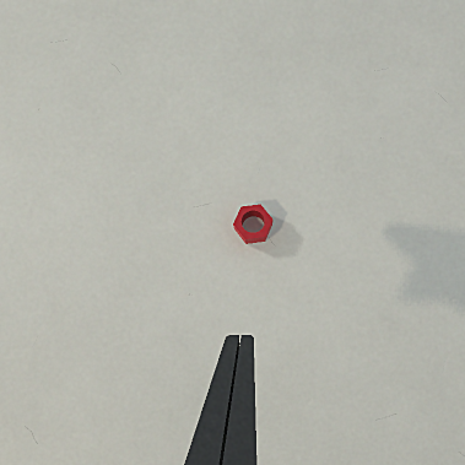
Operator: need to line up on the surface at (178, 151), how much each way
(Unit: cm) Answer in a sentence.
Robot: Getting the TCP in line with the surface at (178, 151) takes 5.0 centimetres left and 1.2 centimetres up.
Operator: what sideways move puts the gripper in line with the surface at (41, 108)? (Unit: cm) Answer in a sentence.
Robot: The side offset from the fingertips to the surface at (41, 108) works out to 13.6 centimetres left.
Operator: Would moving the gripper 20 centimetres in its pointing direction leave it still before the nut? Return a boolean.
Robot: false
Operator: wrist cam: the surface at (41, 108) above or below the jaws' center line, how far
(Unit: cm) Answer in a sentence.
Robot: The up/down offset of the surface at (41, 108) from the tool axis, in the gripper's own frame, is 3.3 centimetres up.
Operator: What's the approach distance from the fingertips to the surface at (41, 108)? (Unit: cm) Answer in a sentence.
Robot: Moving straight along its axis, the tool tip reaches the level of the surface at (41, 108) after 15.9 centimetres.
